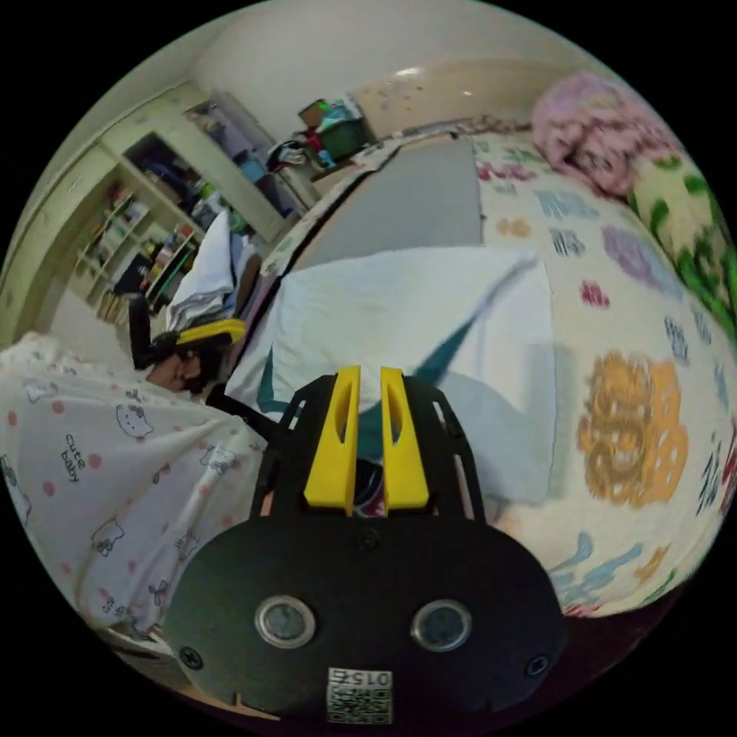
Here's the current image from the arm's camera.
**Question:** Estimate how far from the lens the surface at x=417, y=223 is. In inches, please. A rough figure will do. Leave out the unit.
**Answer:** 20

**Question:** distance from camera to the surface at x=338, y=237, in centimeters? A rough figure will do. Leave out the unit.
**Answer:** 67

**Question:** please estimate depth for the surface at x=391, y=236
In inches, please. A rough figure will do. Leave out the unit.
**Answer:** 20

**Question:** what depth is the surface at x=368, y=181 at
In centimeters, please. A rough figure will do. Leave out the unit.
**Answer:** 89

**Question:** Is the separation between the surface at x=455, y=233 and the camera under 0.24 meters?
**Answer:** No

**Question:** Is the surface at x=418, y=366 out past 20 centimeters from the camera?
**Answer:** Yes

